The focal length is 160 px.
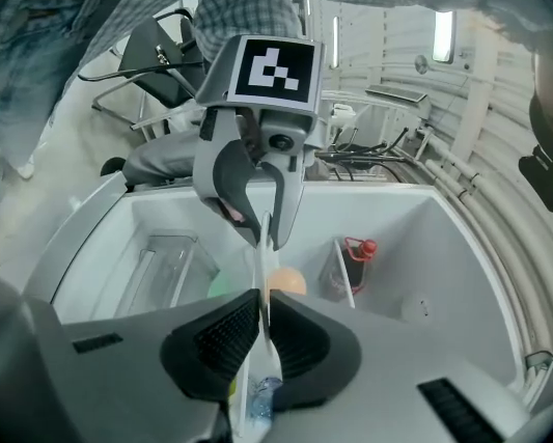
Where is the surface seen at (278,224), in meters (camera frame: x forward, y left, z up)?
(0.159, -0.002, -0.003)

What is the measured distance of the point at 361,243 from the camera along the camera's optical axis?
1.124 ft

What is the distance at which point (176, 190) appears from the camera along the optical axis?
313 mm

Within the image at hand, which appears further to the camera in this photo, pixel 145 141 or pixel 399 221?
pixel 145 141

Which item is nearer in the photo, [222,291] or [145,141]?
[222,291]

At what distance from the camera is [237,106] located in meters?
0.09

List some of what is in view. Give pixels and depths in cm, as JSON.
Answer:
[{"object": "egg", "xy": [287, 279], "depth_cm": 14.0}]

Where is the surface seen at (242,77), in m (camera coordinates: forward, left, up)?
(0.073, 0.019, 0.087)

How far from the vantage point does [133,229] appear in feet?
1.04

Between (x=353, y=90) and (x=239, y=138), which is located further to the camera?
(x=353, y=90)

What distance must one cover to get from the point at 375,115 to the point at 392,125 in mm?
152

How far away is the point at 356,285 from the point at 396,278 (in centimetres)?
17.5

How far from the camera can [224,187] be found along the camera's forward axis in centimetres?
12.2

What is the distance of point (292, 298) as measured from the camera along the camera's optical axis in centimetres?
9.4

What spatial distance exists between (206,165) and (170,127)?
1.29 meters

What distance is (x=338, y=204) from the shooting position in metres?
0.32

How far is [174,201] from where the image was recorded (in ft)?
1.03

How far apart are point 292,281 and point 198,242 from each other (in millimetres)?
342
